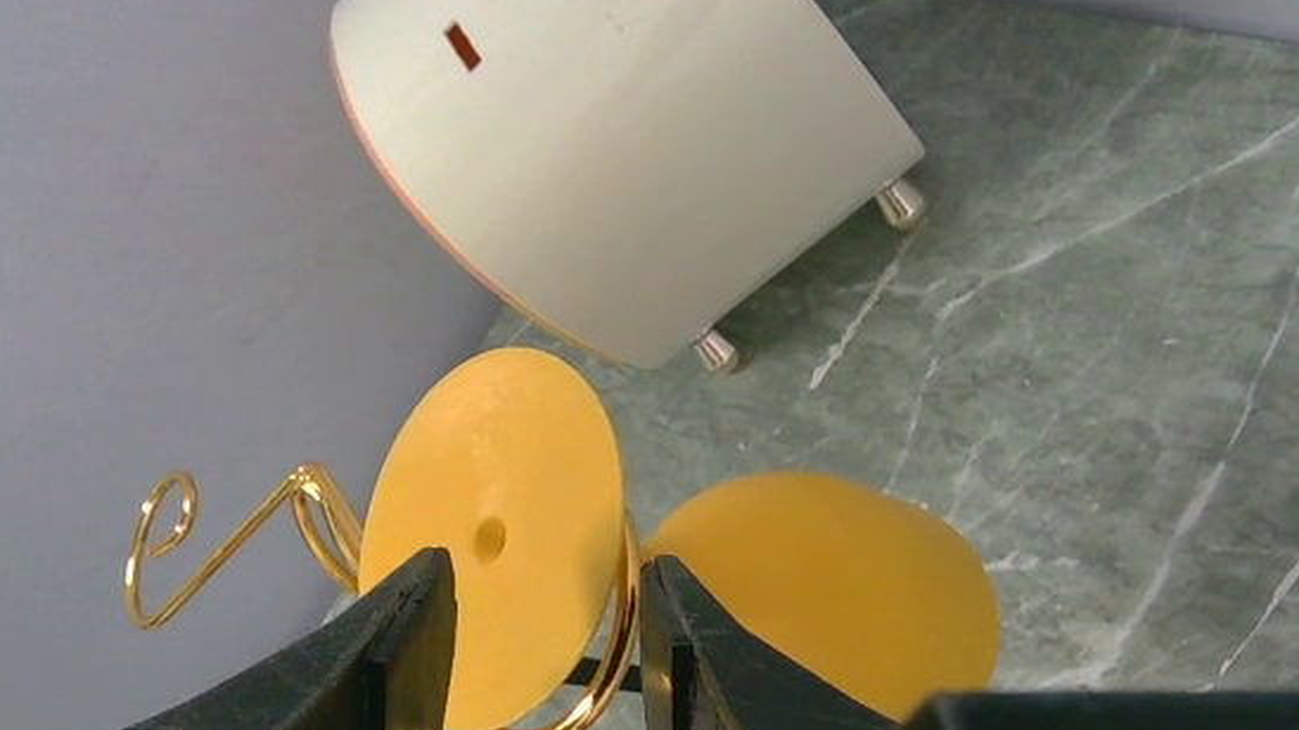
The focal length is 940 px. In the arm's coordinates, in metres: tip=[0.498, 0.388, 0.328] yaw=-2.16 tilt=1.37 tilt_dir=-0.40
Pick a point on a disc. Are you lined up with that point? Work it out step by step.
Disc: pixel (503, 468)
Going straight down, the gripper lands at: (886, 664)
Offset right in the picture ≈ -0.028 m
Offset up in the picture ≈ 0.027 m
Picture right, in the arm's axes = (cos(yaw), sin(yaw)) = (cos(-2.16), sin(-2.16)) = (-0.556, -0.831)
Picture up, in the arm's axes = (-sin(yaw), cos(yaw)) = (0.831, -0.556)
Move = offset right × picture right + offset up × picture up = -0.028 × (-0.556, -0.831) + 0.027 × (0.831, -0.556) = (0.038, 0.008) m
Goal = tip + move = (0.498, 0.388) + (0.038, 0.008) = (0.536, 0.396) m
Length of the move = √(0.038² + 0.008²) = 0.039 m
Lined up (within 0.02 m)? 0.039 ≥ 0.02, so no
